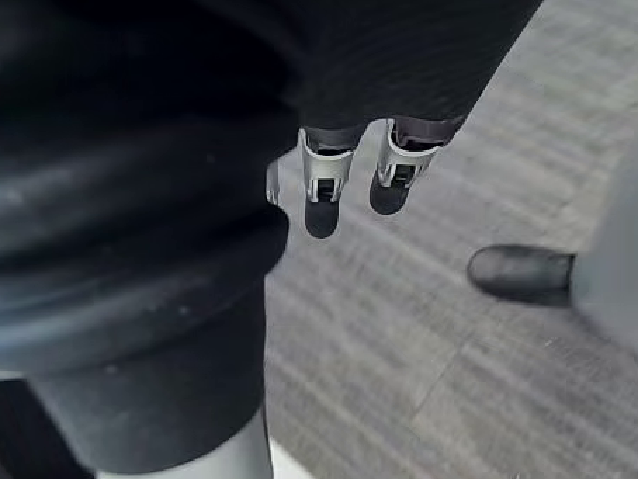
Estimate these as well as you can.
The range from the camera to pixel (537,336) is 0.57 metres.
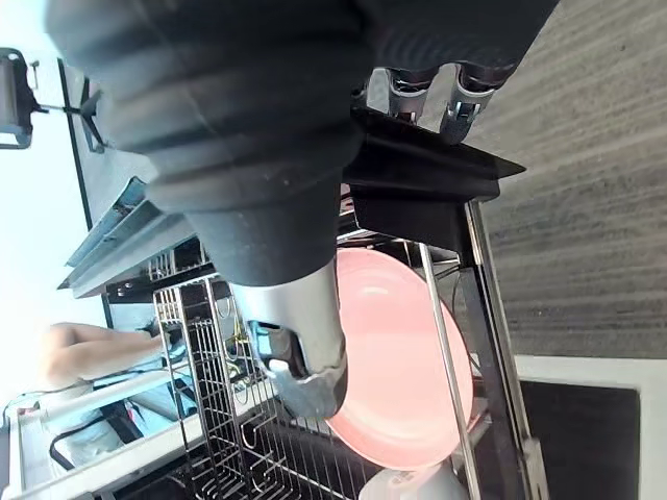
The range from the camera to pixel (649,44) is 0.45 metres.
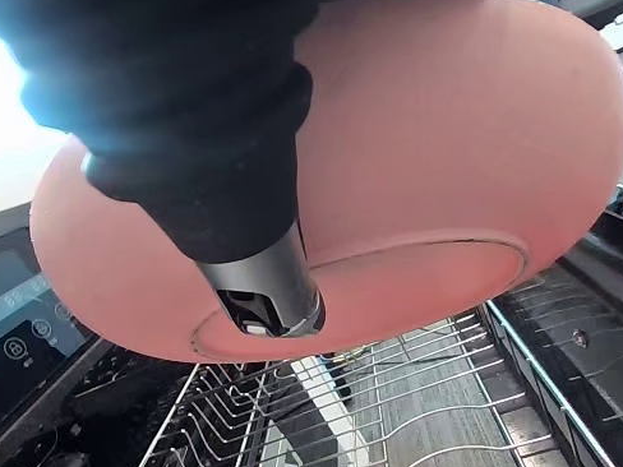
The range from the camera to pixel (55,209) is 0.08 metres.
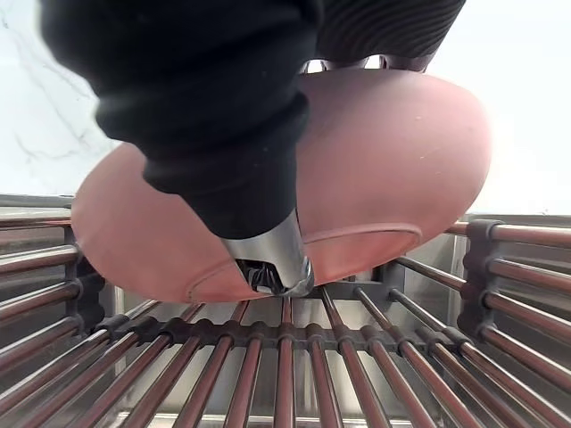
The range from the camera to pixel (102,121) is 0.05 metres.
